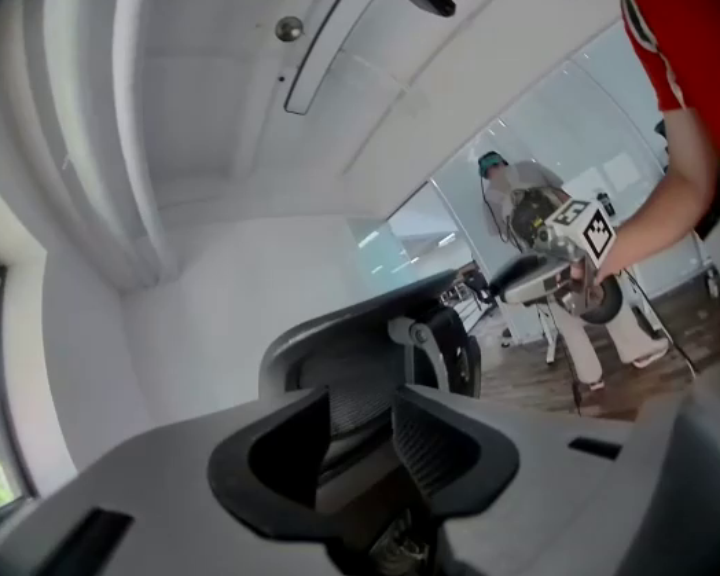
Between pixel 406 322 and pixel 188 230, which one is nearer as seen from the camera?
pixel 406 322

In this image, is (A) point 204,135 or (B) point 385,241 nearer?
(A) point 204,135

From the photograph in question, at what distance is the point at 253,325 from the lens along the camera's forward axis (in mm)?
1816

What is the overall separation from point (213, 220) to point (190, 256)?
48.3 centimetres

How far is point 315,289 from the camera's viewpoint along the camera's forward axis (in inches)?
90.14

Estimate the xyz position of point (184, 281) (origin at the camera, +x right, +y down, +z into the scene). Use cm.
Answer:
(-160.9, -6.7, 158.8)

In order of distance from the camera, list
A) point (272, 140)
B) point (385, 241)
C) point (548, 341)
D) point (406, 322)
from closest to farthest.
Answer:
point (406, 322) < point (548, 341) < point (272, 140) < point (385, 241)

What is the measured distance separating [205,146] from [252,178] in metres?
0.697

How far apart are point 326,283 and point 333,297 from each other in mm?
180

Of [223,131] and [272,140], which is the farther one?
[272,140]

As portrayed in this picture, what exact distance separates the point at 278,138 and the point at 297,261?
1.485 m

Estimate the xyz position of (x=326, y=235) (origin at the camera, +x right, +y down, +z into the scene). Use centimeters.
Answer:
(-43.6, -67.6, 262.1)

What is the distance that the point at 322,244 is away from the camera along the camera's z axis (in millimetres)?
2548

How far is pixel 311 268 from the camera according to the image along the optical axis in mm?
2352

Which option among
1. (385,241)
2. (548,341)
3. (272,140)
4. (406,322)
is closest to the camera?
(406,322)

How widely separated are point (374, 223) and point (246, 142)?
204.6cm

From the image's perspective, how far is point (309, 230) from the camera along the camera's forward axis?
2.525 metres

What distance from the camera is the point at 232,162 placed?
203.4 centimetres

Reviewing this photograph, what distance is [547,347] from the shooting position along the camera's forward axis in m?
1.555

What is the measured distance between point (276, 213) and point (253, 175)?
0.652 m

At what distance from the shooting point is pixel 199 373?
4.675ft

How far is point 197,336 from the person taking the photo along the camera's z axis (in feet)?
4.947

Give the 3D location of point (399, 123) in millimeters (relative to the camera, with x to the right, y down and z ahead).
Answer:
(468, -2023, 2128)
